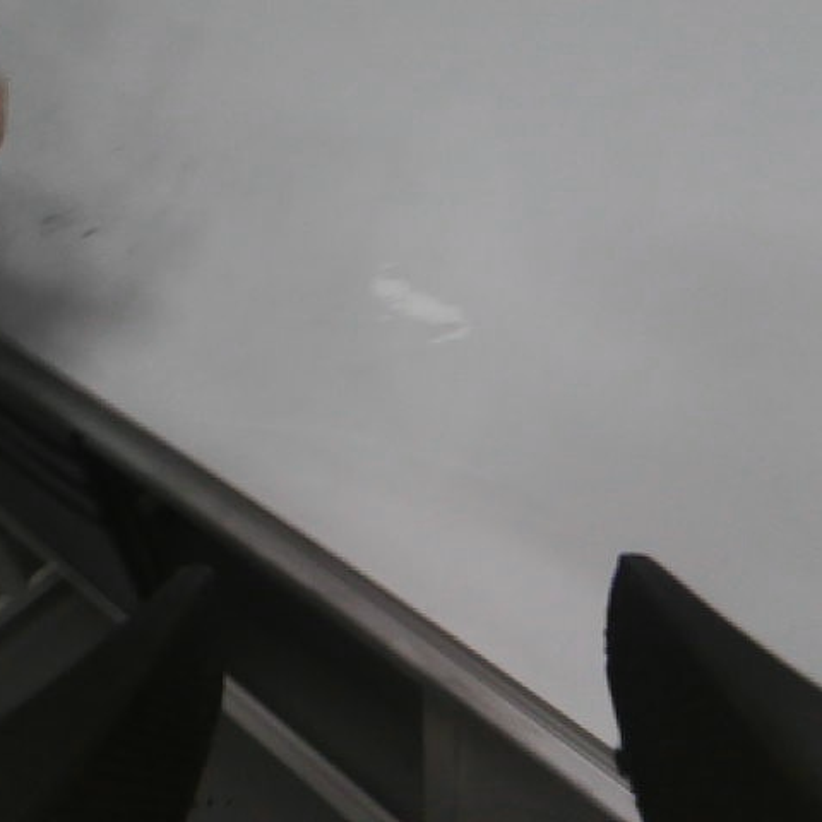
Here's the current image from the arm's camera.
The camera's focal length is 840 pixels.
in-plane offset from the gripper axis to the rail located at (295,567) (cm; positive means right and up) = (-5.0, -12.2)
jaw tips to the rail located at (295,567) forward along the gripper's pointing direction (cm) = 20.8
